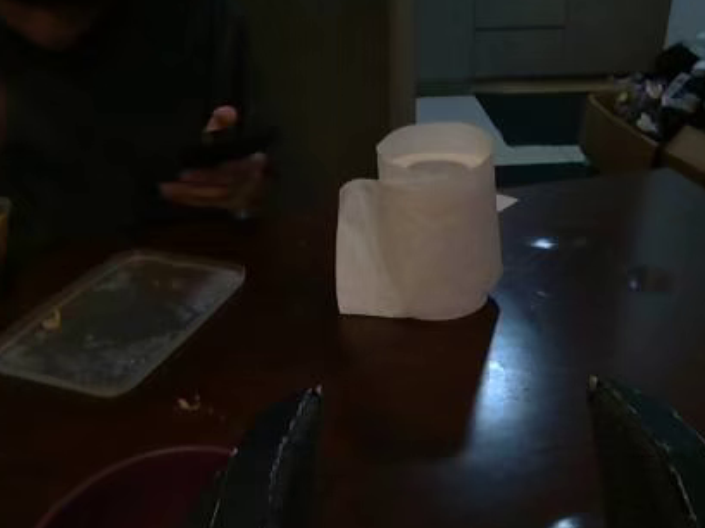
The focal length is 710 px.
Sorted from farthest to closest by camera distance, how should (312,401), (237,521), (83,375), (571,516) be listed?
(83,375), (571,516), (312,401), (237,521)

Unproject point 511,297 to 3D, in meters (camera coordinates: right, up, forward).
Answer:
(0.118, -0.025, 0.519)

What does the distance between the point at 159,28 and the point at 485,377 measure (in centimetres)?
61.8

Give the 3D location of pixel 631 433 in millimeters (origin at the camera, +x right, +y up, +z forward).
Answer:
(38, -23, 91)

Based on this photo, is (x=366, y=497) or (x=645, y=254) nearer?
(x=366, y=497)

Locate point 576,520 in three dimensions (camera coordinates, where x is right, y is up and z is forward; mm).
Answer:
(109, -124, 329)

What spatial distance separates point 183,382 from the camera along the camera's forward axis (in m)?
0.448

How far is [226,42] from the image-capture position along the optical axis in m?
0.915

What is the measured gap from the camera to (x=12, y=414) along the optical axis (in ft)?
1.399

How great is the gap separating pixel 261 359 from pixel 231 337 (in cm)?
3.7

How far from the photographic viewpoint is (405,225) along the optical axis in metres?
0.467

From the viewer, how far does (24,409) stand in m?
0.431

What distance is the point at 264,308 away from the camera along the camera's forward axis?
1.721 feet

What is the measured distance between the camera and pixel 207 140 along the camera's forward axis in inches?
23.09

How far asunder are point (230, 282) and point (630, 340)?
299 millimetres

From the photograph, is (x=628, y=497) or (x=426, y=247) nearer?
(x=628, y=497)

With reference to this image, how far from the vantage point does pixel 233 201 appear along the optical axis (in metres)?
0.615

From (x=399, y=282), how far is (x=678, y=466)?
40.8 centimetres

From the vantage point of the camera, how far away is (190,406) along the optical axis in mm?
426

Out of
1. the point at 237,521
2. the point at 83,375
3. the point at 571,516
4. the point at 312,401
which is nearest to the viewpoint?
the point at 237,521

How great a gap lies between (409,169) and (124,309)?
0.232 m

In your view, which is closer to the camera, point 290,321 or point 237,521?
point 237,521

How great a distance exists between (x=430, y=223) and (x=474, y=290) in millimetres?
66
